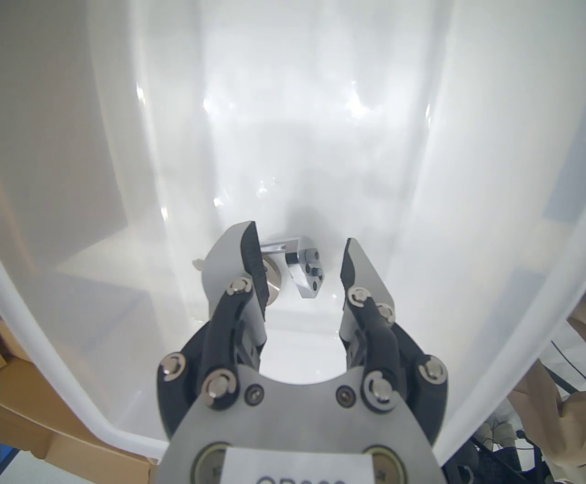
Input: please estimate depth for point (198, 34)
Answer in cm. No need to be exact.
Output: Roughly 10 cm.
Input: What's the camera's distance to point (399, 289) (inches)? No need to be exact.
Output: Roughly 6 in.
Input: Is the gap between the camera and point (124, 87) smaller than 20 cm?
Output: Yes.
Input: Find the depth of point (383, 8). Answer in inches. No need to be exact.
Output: Roughly 4 in.
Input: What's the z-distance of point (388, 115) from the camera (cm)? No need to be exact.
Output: Roughly 12 cm.
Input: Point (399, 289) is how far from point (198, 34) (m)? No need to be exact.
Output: Roughly 0.20 m.
